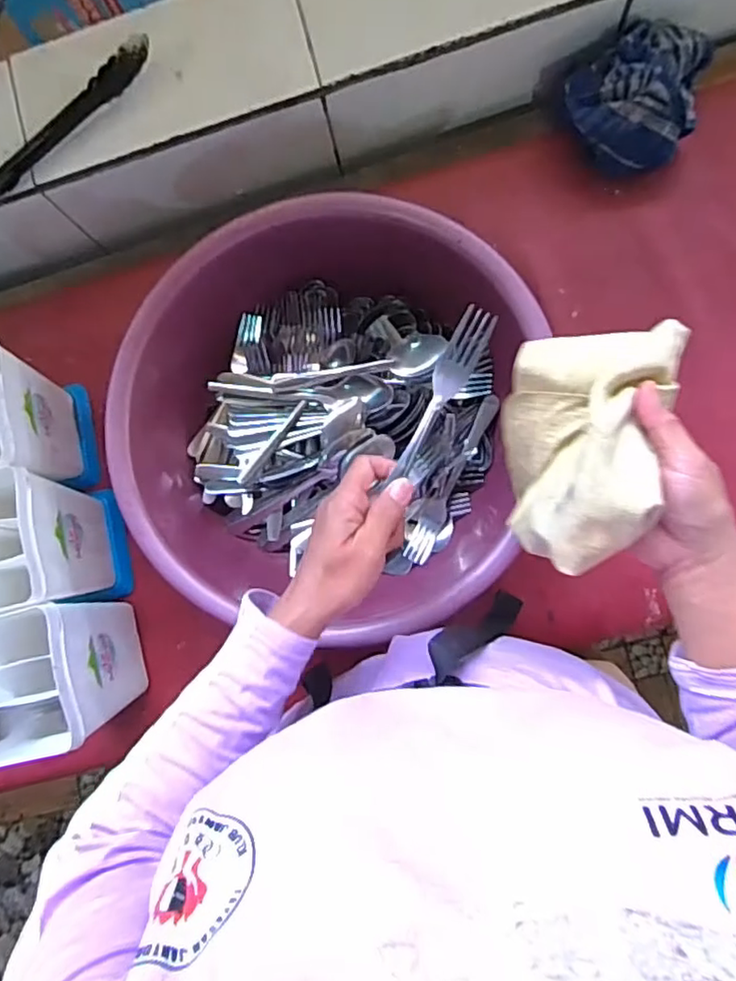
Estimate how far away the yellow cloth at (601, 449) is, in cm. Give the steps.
Edges: (605, 333), (568, 576)
Actual size ≈ 15.6 cm
Apparent size = √((605 - 568)² + (576 - 333)²) = 246 px
Focal length ≈ 630 px
Depth = focal length × actual size / apparent size = 630 × 15.6 / 246 = 40.0 cm
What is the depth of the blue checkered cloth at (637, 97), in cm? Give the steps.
Edges: (638, 17), (638, 175)
Actual size ≈ 15.5 cm
Apparent size = 175 - 17 = 158 px
Depth = focal length × actual size / apparent size = 630 × 15.5 / 158 = 61.8 cm
